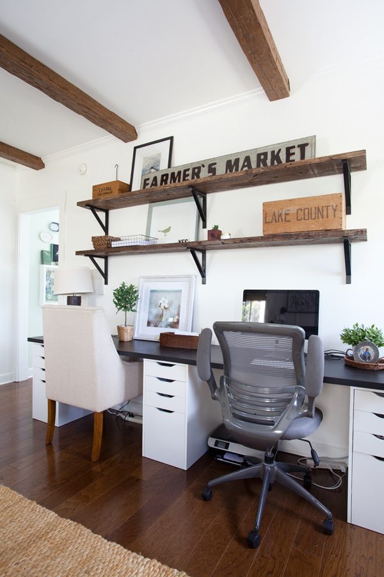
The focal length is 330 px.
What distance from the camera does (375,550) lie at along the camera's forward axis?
4.66ft

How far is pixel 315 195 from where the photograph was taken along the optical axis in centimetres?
213

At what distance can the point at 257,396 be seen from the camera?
1568 mm

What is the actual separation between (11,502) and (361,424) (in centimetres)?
176

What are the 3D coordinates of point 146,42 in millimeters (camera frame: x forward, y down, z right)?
(1975, -1450, -266)

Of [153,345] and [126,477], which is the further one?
[153,345]

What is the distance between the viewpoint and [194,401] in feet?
6.97

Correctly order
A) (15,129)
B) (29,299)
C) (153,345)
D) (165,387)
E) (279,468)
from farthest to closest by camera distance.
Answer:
1. (29,299)
2. (15,129)
3. (153,345)
4. (165,387)
5. (279,468)

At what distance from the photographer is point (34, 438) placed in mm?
2457

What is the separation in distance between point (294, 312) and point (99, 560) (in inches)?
62.9

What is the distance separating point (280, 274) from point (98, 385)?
54.9 inches

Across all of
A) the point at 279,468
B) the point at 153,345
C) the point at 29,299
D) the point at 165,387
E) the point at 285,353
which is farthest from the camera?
the point at 29,299

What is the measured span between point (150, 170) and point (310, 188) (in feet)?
4.49

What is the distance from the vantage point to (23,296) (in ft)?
13.3

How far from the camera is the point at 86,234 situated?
3350mm

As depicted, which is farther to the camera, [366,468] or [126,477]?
[126,477]

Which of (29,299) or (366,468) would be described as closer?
(366,468)

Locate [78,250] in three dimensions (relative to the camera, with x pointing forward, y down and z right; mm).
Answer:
(3316, -371, -1127)

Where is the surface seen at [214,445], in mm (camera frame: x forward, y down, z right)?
(2236, 1047, 152)

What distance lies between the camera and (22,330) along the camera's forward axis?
4.04 metres

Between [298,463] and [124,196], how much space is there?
2325 millimetres

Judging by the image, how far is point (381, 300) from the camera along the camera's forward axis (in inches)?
78.0

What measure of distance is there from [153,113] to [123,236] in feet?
3.48
